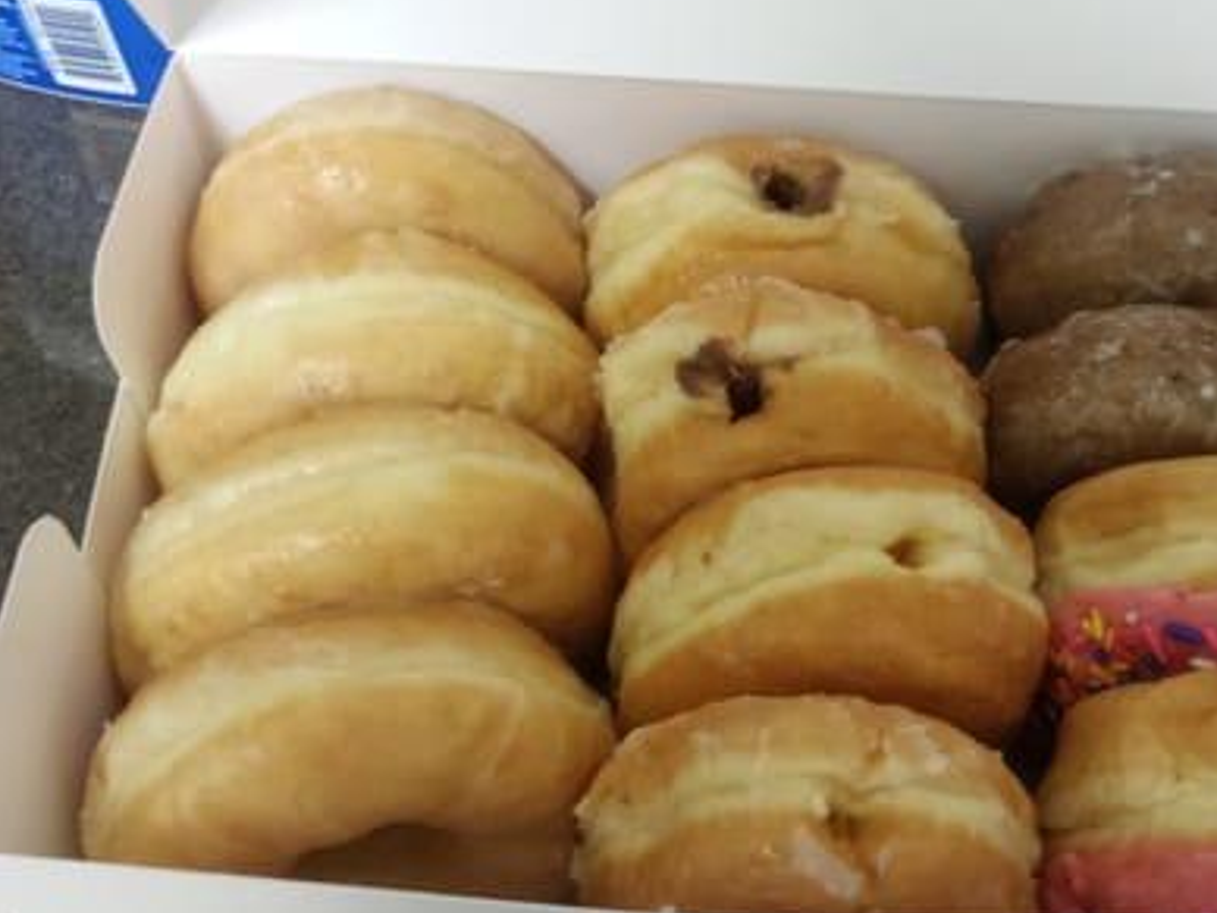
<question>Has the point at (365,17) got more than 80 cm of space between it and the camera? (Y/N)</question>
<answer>N</answer>
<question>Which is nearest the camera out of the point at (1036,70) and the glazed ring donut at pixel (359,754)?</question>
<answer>the glazed ring donut at pixel (359,754)</answer>
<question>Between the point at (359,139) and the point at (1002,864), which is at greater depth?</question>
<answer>the point at (359,139)</answer>
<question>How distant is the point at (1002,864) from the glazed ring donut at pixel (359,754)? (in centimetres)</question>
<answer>~11.5 cm</answer>
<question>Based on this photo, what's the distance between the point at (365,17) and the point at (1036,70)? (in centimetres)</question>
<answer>~15.0 cm</answer>
